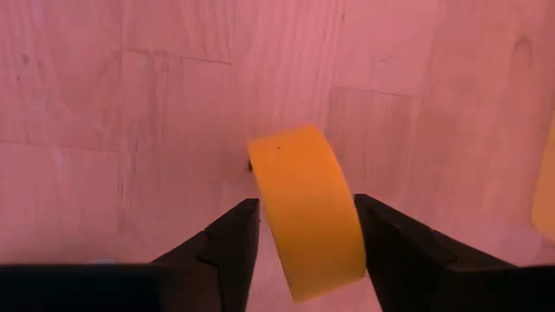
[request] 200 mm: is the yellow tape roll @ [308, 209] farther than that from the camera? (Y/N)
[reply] N
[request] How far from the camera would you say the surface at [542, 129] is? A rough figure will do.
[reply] 154 mm
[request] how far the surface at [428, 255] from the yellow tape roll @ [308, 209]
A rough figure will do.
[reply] 32 mm
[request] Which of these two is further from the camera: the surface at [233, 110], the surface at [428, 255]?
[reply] The surface at [233, 110]
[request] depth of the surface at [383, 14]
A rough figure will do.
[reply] 132 mm
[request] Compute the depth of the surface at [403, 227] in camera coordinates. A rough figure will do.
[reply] 75 mm
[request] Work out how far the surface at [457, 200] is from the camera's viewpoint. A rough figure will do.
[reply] 152 mm
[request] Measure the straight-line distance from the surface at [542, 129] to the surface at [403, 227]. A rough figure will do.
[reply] 141 mm
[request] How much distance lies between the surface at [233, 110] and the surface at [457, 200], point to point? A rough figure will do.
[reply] 129 mm
